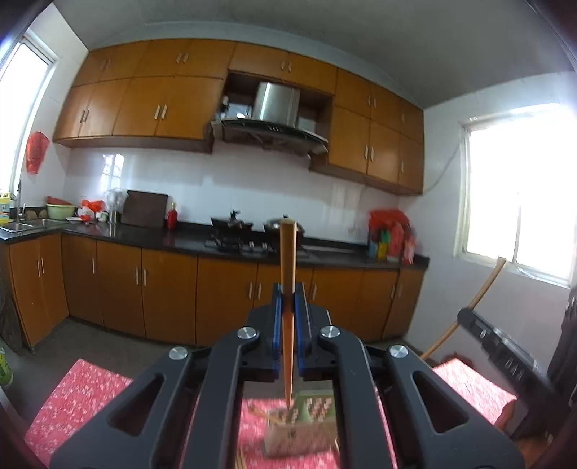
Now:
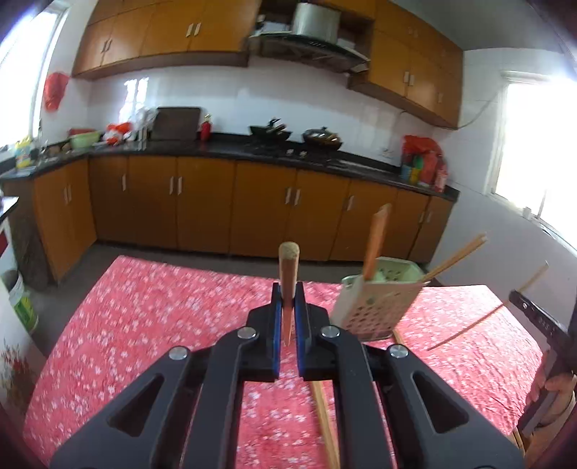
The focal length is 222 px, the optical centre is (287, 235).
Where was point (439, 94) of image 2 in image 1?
[401, 163]
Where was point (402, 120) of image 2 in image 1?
[366, 196]
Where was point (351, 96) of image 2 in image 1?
[313, 178]
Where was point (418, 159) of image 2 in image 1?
[385, 233]
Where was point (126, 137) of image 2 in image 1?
[98, 217]
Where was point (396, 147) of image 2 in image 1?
[361, 224]
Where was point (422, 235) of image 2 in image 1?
[395, 309]
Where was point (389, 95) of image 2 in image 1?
[350, 173]
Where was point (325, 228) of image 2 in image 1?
hidden
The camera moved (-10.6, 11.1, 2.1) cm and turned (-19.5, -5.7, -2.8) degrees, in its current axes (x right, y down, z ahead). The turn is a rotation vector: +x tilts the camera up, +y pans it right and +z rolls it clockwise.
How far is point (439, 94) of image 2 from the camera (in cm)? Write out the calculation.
In image 1: (401, 163)
Lens distortion: too large to triangulate
Estimated depth ≈ 133.9 cm
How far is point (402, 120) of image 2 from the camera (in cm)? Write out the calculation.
In image 1: (366, 196)
Lens distortion: too large to triangulate
Estimated depth ≈ 177.5 cm
